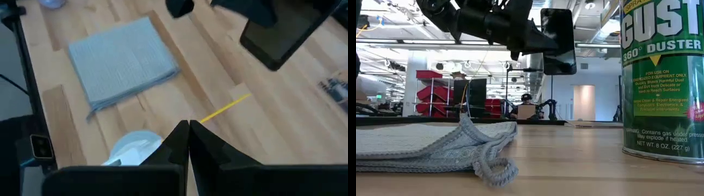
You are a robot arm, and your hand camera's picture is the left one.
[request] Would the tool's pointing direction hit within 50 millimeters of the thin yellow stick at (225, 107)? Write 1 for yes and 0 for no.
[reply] 0
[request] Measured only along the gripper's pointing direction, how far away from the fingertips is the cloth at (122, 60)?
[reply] 301 millimeters.
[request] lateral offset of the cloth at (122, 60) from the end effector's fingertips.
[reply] Left 121 millimeters.
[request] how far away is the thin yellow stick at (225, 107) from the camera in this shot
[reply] 354 millimeters.
